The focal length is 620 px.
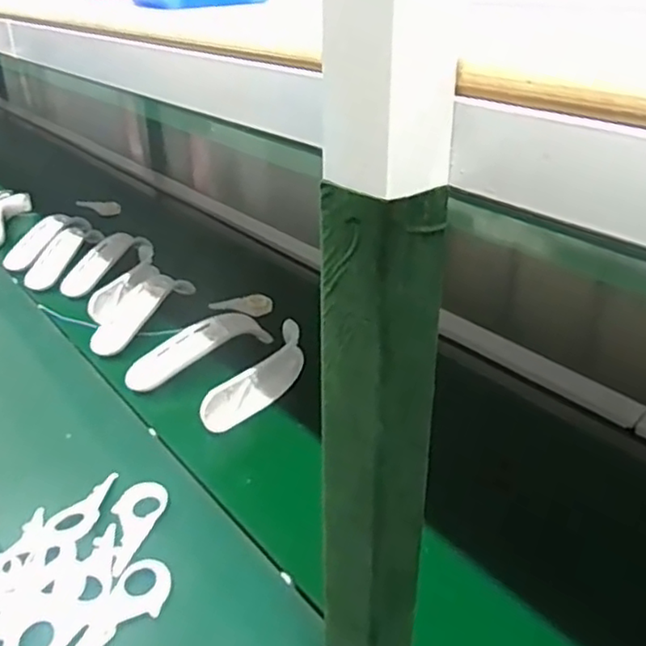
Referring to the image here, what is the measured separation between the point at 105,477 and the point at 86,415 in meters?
0.12

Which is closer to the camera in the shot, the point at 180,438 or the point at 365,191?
the point at 365,191

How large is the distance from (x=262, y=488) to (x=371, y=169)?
503 millimetres

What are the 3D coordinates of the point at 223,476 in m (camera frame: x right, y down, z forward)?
(-0.107, 0.157, 0.686)

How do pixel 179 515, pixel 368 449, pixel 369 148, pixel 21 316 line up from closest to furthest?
pixel 369 148, pixel 368 449, pixel 179 515, pixel 21 316

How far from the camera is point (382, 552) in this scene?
0.36 meters

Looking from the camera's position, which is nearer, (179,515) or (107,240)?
(179,515)

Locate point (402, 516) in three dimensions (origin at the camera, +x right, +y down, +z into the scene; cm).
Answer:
(4.2, 10.3, 36.5)

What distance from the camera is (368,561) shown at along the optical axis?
1.178 feet

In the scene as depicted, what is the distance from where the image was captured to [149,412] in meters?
0.77

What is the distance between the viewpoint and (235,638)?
52.7cm

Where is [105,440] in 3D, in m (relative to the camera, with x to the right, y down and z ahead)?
(-0.245, 0.126, 0.711)

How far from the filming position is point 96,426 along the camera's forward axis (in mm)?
733

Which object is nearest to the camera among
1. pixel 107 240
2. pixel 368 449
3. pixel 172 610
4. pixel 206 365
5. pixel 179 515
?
pixel 368 449

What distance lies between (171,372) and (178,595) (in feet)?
1.01

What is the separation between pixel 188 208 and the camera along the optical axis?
232.9cm

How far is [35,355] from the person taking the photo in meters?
0.86

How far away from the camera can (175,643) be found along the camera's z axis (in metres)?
0.53

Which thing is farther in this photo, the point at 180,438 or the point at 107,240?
the point at 107,240

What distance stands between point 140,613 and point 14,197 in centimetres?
100.9

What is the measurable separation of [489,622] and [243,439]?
0.996ft

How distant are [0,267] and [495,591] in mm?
931

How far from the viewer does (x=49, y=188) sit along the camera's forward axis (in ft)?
4.14
